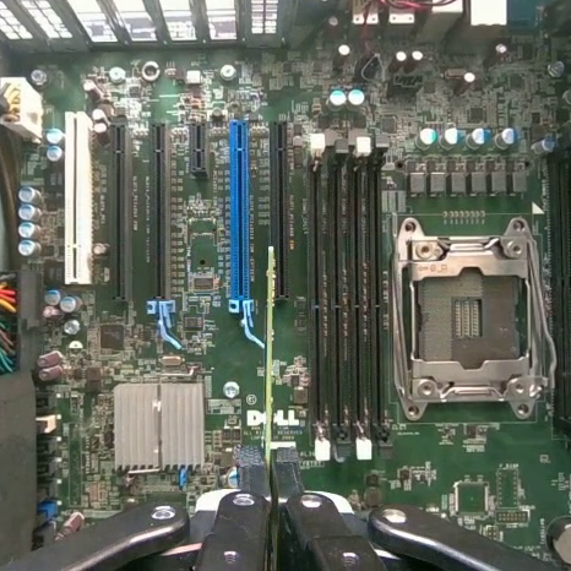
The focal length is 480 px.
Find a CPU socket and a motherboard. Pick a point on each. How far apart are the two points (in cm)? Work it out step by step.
CPU socket: at (468, 313), depth ~ 24.5 cm
Motherboard: at (411, 197), depth ~ 24.9 cm
Gap across the image ~ 6.6 cm
Depth gap = 24.9 - 24.5 = 0.4 cm
Straight-line distance = sqrt(gap across the image**2 + depth gap**2) = sqrt(6.6**2 + 0.4**2) = 6.6 cm
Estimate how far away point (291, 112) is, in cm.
25.2
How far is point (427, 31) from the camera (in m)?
0.240
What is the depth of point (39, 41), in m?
0.243
